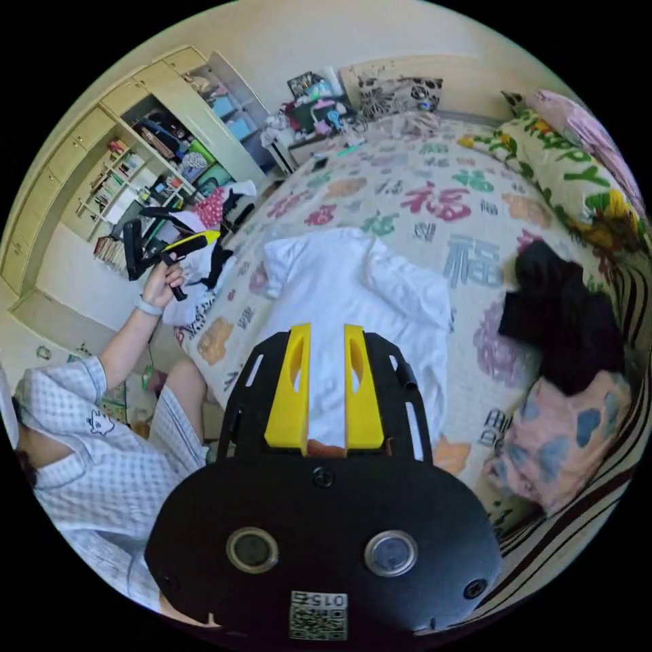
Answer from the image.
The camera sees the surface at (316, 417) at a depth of 35 centimeters.
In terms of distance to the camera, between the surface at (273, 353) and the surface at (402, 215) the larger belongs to the surface at (402, 215).
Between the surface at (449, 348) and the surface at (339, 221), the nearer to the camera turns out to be the surface at (449, 348).
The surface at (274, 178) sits 190 centimeters from the camera.
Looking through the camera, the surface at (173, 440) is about 40 centimeters away.
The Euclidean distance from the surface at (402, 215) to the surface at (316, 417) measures 55 centimeters.
